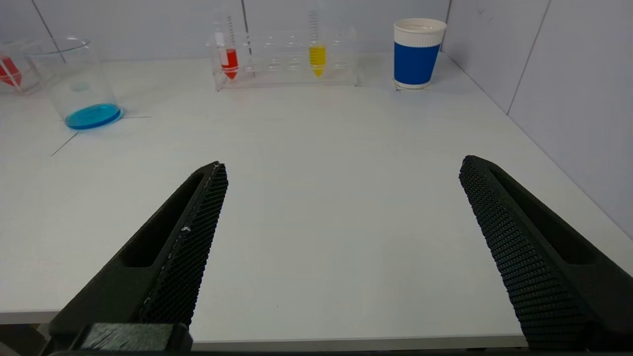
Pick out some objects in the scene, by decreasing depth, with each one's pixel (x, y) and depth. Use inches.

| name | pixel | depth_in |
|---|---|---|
| clear test tube rack | [240, 58] | 21.2 |
| tube with red liquid | [228, 57] | 20.2 |
| tube with yellow liquid | [317, 50] | 19.9 |
| blue white paper cup | [418, 41] | 18.2 |
| clear plastic cup | [70, 73] | 15.7 |

